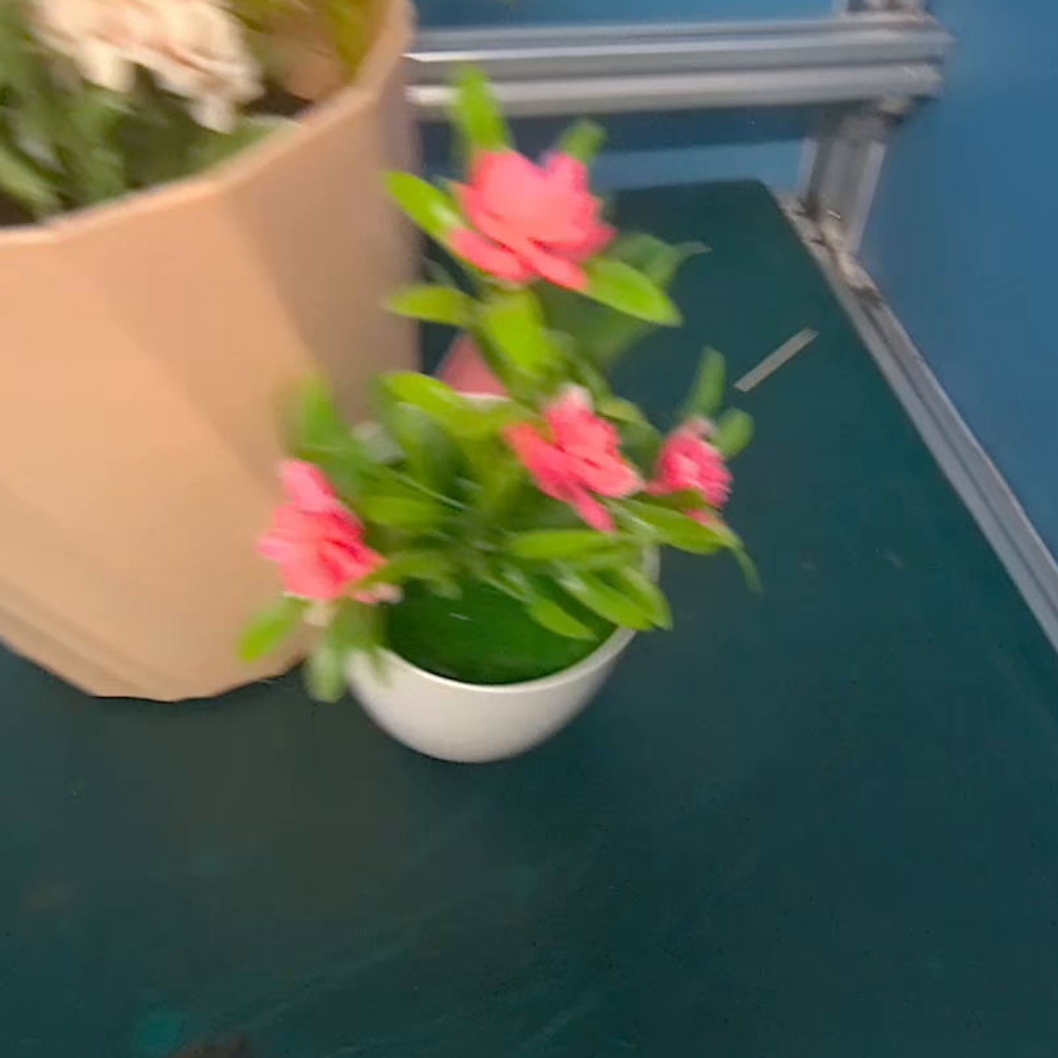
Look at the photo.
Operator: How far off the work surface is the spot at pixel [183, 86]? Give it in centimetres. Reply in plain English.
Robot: Its height is 18.3 cm.
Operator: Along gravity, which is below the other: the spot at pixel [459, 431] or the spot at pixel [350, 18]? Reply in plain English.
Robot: The spot at pixel [459, 431] is lower.
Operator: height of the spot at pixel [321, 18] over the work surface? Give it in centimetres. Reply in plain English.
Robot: It's 17.4 cm up.
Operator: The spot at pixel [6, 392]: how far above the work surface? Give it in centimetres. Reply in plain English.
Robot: Its height is 14.5 cm.
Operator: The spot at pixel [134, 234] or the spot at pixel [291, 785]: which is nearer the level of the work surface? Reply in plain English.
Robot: The spot at pixel [291, 785] is lower.
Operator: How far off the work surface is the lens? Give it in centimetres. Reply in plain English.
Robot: It's 28.3 cm up.
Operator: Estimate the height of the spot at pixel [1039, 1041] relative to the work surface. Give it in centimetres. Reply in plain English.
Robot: Its height is 0.0 cm.
